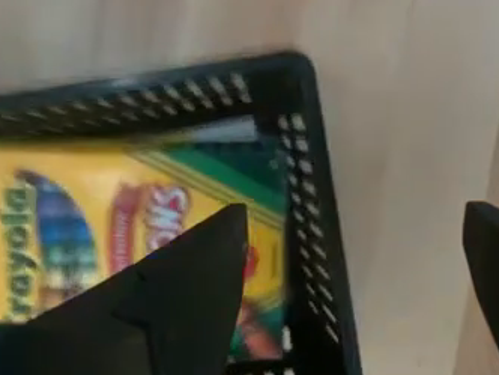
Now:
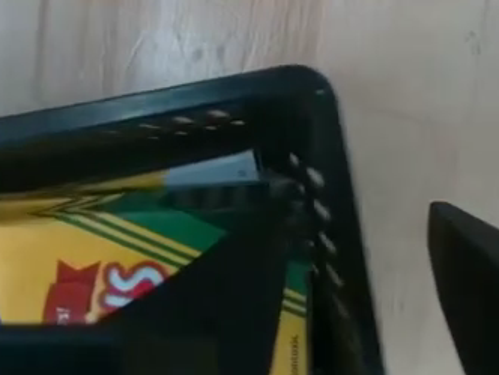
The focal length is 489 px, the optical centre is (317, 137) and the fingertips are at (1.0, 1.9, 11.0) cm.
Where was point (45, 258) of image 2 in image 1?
[115, 178]
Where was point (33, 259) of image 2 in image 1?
[107, 178]
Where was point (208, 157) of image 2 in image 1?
[223, 123]
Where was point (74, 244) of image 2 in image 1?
[134, 171]
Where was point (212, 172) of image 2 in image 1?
[226, 134]
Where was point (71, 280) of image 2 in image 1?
[128, 194]
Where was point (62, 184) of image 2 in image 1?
[122, 134]
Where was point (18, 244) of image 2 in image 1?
[100, 168]
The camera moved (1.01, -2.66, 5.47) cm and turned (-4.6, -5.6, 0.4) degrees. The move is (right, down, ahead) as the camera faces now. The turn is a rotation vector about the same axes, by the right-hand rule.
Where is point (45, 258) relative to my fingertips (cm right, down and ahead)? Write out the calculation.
Same point in image 1: (115, 178)
Lens distortion: small
With the camera's turn undone = (115, 178) rotated by (4.6, 5.6, -0.4) degrees = (170, 139)
Parallax in x = 170 - 45 = 125 px
Pixels from centre = 170 - 317 = -147 px
Depth = (focal length * move right - pixels from centre * move ahead) / parallax = (489 * 1.01 - (-147) * 5.47) / 125 = (493.89 - (-804.09)) / 125 = 1297.98 / 125 = 10.4 cm
Right of the camera = (x - centre x) * depth / focal length = (45 - 317) * 10.4 / 489 = -5.8 cm
Down from the camera = (y - centre y) * depth / focal length = (258 - 137) * 10.4 / 489 = 2.6 cm
Offset = (right, down, depth) - fingertips = (-5.8, 2.6, 10.4) - (1.0, 1.9, 11.0) = (-6.8, 0.7, -0.6) cm
Would closing now pinch that exact spot? no
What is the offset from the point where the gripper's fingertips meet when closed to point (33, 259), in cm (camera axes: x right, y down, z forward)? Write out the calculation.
Same point in image 1: (107, 178)
Lens distortion: small
With the camera's turn undone = (107, 178) rotated by (4.6, 5.6, -0.4) degrees = (162, 139)
Parallax in x = 162 - 33 = 129 px
Pixels from centre = 162 - 317 = -155 px
Depth = (focal length * move right - pixels from centre * move ahead) / parallax = (489 * 1.01 - (-155) * 5.47) / 129 = (493.89 - (-847.85)) / 129 = 1341.74 / 129 = 10.4 cm
Right of the camera = (x - centre x) * depth / focal length = (33 - 317) * 10.4 / 489 = -6.0 cm
Down from the camera = (y - centre y) * depth / focal length = (259 - 137) * 10.4 / 489 = 2.6 cm
Offset = (right, down, depth) - fingertips = (-6.0, 2.6, 10.4) - (1.0, 1.9, 11.0) = (-7.0, 0.7, -0.6) cm
Would closing now pinch that exact spot? no
